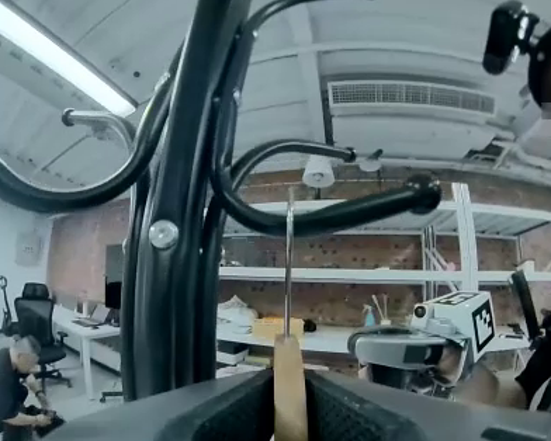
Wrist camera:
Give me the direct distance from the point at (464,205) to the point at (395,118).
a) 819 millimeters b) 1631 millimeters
a)
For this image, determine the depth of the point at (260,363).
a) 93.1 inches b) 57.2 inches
b)
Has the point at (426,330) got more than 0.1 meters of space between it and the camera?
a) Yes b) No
a)
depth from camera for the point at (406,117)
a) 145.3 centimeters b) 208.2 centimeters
a)
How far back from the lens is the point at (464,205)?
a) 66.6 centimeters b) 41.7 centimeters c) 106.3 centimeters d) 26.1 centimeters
c)
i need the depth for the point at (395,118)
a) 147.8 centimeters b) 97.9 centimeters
a)
